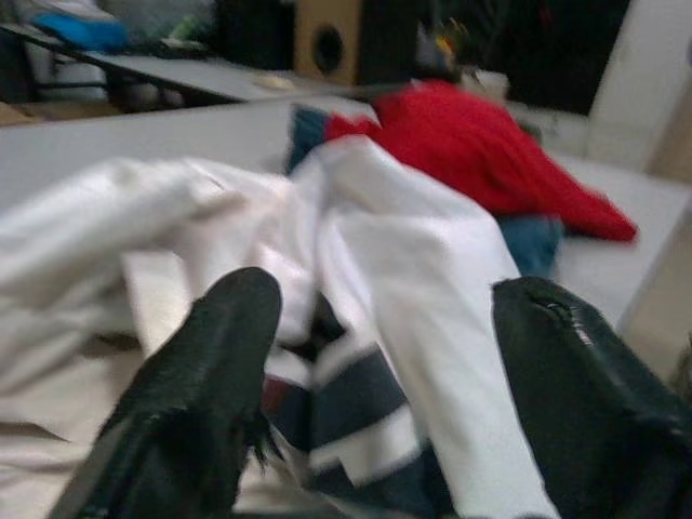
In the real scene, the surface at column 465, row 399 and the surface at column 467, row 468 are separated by 1.9 cm, point to point.
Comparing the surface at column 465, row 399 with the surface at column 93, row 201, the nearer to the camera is the surface at column 465, row 399.
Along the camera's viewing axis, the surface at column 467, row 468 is 12.4 cm out.
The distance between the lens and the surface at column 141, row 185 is 17.9 cm.
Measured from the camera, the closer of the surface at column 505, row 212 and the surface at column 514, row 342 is the surface at column 514, row 342.
